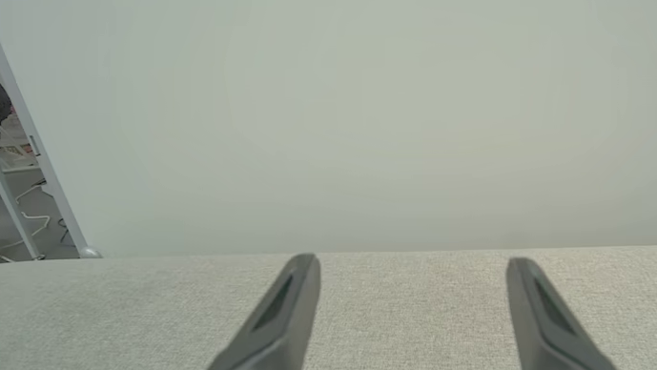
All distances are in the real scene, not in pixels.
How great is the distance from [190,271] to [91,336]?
118mm

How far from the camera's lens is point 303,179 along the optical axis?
72.1 cm

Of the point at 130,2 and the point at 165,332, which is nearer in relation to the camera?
the point at 165,332

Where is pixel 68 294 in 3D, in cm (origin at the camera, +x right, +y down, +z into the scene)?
(-25.6, 11.0, 49.5)

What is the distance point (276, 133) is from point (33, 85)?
1.333ft

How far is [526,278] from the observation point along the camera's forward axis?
0.309ft

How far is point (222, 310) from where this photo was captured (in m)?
0.412

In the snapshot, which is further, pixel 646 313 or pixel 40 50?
pixel 40 50

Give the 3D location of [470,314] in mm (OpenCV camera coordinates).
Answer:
(111, 101, 350)

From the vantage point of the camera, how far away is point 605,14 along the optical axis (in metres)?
0.510

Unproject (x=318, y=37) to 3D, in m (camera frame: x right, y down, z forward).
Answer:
(-0.011, -0.190, 0.635)

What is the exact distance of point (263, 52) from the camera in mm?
666

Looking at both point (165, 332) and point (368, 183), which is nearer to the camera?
point (165, 332)

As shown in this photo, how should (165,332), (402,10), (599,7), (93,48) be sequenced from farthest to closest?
(93,48)
(402,10)
(599,7)
(165,332)

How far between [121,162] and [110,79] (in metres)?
0.134

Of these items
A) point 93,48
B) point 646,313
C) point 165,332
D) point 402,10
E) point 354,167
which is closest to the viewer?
point 646,313

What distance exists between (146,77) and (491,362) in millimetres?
641

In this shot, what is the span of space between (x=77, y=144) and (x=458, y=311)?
0.716m

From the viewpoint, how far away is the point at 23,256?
160.3 centimetres

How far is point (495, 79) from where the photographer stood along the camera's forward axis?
1.896ft

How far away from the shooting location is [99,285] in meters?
0.502

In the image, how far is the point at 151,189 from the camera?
821 mm

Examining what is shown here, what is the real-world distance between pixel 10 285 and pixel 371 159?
0.448 metres
